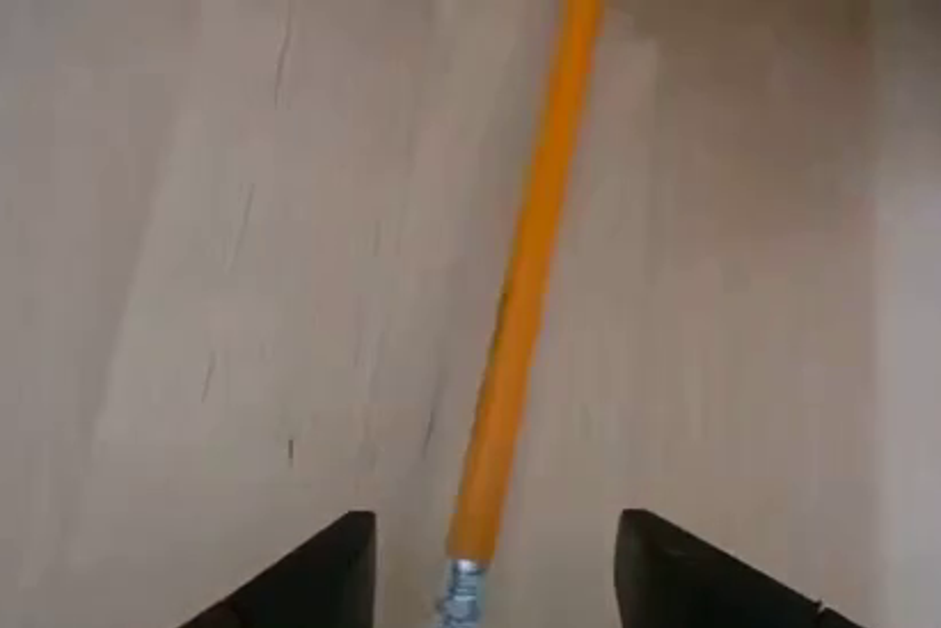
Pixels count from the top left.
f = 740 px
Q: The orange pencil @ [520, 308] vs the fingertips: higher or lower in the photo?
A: higher
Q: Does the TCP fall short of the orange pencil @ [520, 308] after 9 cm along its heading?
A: no
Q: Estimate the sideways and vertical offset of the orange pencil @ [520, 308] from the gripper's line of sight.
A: right 0.6 cm and up 2.9 cm
